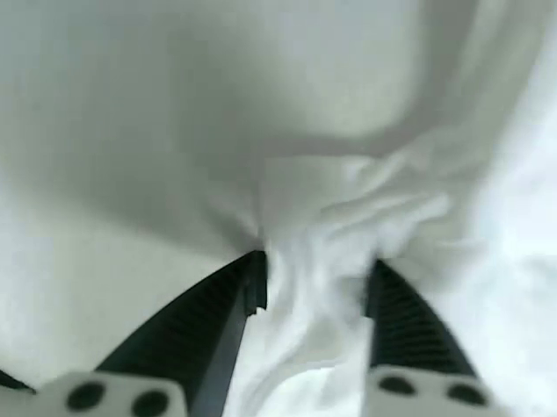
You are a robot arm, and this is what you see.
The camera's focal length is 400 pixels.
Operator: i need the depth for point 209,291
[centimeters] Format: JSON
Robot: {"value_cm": 11.0}
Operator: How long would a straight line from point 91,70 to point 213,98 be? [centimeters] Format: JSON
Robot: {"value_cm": 2.8}
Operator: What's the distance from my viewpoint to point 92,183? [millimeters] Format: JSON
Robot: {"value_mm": 108}
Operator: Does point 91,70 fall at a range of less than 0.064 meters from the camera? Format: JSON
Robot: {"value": false}
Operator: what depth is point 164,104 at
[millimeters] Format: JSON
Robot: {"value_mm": 94}
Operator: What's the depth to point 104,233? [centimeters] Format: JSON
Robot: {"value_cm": 11.8}
